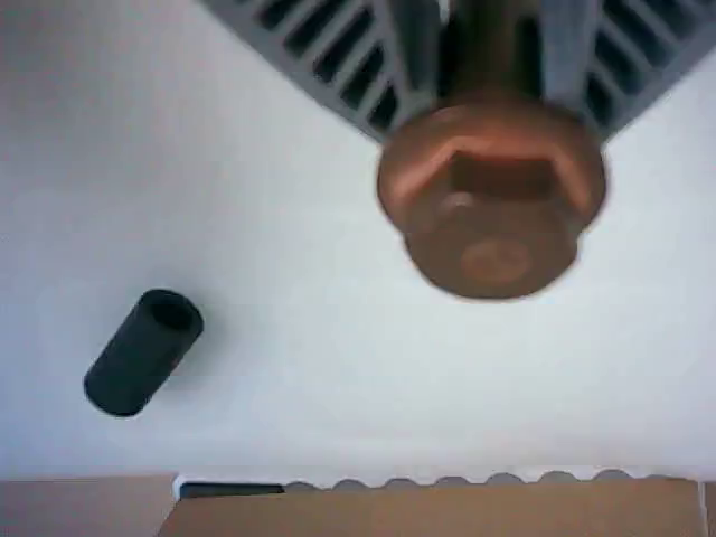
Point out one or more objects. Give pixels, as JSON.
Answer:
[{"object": "copper bolt", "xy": [491, 201]}]

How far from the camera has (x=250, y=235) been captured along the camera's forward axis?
271mm
